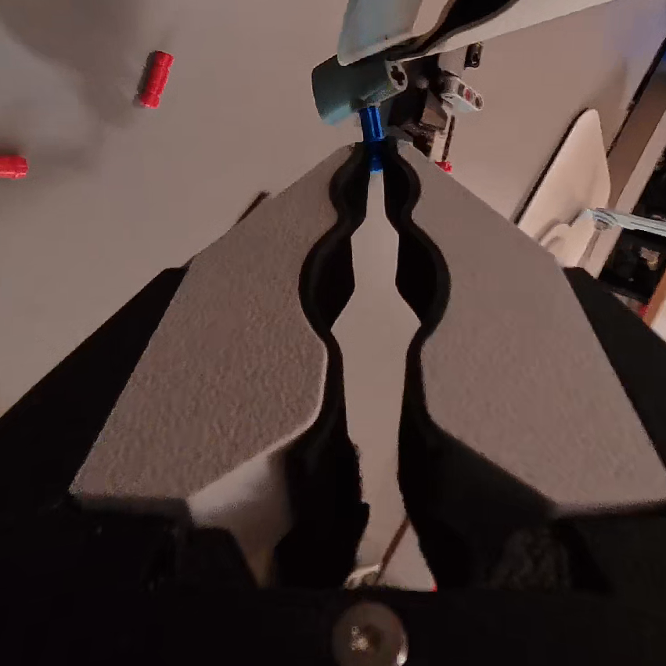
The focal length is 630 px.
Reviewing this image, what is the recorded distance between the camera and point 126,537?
6.7 centimetres

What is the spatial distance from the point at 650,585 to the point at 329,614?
0.096 ft

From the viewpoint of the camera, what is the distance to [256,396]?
0.257ft

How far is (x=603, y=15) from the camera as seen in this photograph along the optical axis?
14.44 inches

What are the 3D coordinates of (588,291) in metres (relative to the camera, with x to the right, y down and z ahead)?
(0.037, -0.007, 0.089)

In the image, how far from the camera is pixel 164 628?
5.7 centimetres

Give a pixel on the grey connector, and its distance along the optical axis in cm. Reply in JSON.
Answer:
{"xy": [350, 88], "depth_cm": 14.1}

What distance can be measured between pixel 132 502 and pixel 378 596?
0.089 ft

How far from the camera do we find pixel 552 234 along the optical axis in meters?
0.45

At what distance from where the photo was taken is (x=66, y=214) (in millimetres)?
172

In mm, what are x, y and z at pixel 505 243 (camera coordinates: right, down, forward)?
(28, -15, 98)

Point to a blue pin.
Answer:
(372, 132)

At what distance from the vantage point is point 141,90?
0.551 ft

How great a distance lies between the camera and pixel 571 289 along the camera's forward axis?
0.294 feet
